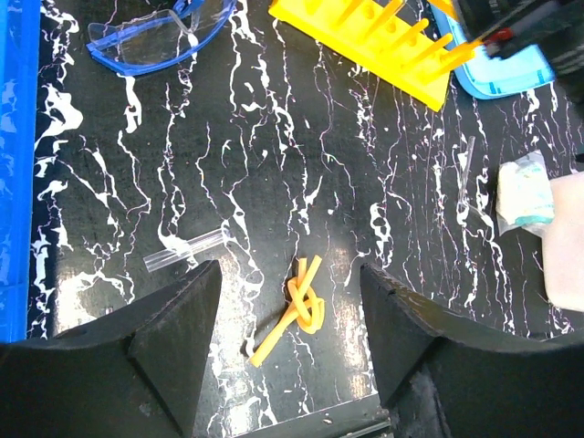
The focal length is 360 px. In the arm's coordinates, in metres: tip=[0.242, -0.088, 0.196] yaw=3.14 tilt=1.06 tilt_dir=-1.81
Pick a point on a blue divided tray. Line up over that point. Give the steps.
Blue divided tray: at (13, 301)
Going straight down, the gripper lands at: (209, 270)
Gap right in the image ≈ -0.139 m
Gap up in the image ≈ -0.024 m
Image right, in the arm's axes = (cos(yaw), sin(yaw)) = (cos(3.14), sin(3.14)) = (-1.000, 0.002)
Image up, in the arm's axes = (-sin(yaw), cos(yaw)) = (-0.002, -1.000)
Move = gap right × image right + gap up × image up = -0.139 × (-1.000, 0.002) + (-0.024) × (-0.002, -1.000) = (0.139, 0.024) m
Goal = tip + move = (0.242, -0.088) + (0.139, 0.024) = (0.381, -0.064) m
Length of the move = √(0.139² + 0.024²) = 0.141 m
Lined up already (within 0.02 m)? 0.141 ≥ 0.02, so no
